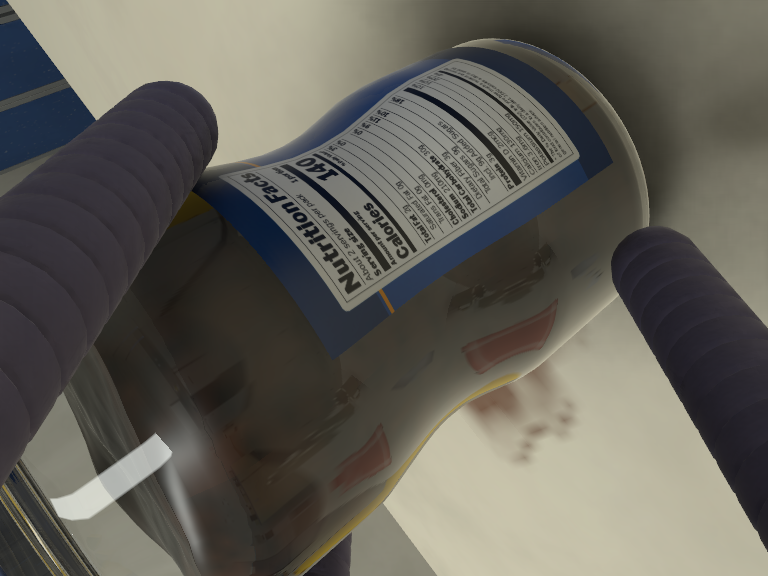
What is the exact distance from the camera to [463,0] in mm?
175

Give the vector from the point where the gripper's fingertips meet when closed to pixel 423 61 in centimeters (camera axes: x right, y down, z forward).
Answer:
(0.9, -5.4, 0.6)

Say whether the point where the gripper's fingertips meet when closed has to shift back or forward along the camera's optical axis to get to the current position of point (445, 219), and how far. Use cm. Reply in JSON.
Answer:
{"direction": "back", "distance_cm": 2.4}

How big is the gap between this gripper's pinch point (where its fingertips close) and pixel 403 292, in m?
0.031

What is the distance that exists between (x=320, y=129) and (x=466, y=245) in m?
0.042

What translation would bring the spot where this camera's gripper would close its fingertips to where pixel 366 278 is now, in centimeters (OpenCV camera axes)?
(-0.3, -0.4, -3.5)

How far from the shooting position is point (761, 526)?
7.7 cm

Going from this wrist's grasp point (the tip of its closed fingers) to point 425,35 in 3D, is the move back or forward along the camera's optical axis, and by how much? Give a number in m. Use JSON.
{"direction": "forward", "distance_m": 0.052}

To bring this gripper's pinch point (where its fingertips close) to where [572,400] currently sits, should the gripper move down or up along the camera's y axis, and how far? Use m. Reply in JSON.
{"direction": "down", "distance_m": 0.038}

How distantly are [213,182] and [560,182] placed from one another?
2.62 inches

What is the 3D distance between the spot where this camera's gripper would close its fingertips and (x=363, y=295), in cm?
3.7

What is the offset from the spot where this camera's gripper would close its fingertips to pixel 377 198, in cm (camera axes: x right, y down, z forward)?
(-0.1, -1.8, -2.6)

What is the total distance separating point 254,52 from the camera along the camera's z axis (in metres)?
0.273

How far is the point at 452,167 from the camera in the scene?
12.0cm

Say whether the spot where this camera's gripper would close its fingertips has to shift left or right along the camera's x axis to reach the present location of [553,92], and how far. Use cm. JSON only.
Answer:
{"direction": "right", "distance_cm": 3.5}

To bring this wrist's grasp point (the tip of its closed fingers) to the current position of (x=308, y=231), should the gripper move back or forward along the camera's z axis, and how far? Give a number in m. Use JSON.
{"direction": "back", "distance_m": 0.036}

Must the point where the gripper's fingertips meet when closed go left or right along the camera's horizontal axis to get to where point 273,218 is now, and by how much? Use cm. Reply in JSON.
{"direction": "left", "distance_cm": 1.8}

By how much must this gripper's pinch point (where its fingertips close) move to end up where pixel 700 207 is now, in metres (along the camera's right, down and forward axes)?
(0.076, -0.022, 0.013)

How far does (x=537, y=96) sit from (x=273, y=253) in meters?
0.068

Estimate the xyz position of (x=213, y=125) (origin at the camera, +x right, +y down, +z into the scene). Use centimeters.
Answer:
(-2.9, -2.8, 11.0)
